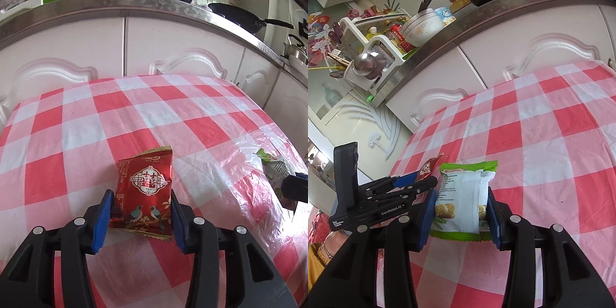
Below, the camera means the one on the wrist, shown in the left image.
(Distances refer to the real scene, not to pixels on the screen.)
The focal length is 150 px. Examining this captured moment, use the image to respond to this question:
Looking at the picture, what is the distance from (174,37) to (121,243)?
1.286 feet

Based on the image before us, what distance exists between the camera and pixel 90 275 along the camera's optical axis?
7.7 centimetres

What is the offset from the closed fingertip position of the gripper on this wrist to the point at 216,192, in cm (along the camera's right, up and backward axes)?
(7.8, -0.3, -1.1)

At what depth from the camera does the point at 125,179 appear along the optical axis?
0.376 ft

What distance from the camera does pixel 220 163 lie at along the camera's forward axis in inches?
6.54

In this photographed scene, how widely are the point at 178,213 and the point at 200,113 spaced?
0.189 metres

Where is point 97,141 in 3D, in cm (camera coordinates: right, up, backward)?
(-6.6, 1.5, -16.3)

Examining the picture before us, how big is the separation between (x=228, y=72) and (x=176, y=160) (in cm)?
44.2

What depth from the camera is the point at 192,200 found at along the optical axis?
0.436ft

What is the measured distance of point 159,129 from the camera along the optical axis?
0.189 meters

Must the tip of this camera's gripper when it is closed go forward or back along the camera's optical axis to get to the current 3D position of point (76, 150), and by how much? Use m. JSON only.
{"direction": "forward", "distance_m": 0.022}

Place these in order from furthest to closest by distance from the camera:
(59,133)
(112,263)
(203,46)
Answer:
1. (203,46)
2. (59,133)
3. (112,263)

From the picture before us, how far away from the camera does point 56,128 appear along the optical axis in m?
0.169

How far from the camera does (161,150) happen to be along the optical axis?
0.129 metres

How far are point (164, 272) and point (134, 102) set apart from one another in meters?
0.229

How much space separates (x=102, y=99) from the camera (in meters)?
0.223

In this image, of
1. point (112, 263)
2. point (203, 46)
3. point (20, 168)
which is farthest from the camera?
point (203, 46)

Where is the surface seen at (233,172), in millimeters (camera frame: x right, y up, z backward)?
(99, -22, -160)

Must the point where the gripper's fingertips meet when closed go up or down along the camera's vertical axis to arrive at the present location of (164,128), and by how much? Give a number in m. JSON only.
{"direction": "up", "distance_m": 0.072}

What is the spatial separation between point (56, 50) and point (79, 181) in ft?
0.875

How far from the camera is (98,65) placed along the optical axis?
25.4 cm

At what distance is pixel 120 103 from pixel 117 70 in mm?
129

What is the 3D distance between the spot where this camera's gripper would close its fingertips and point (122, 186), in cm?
2.5

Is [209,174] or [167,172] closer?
[167,172]

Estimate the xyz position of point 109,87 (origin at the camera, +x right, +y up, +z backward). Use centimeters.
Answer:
(-8.4, 13.1, -25.4)
